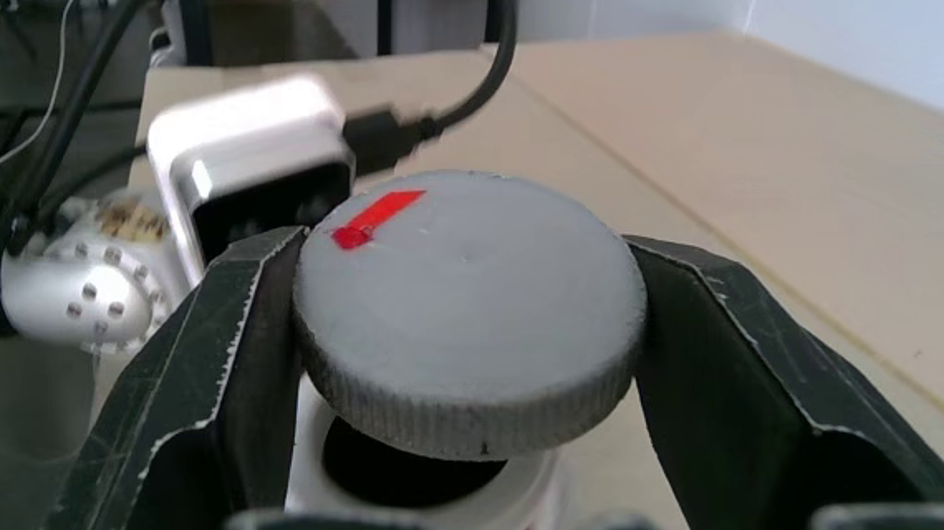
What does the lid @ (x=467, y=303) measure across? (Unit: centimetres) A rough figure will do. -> 5 cm
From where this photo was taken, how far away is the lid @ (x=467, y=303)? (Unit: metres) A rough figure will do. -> 0.09 m
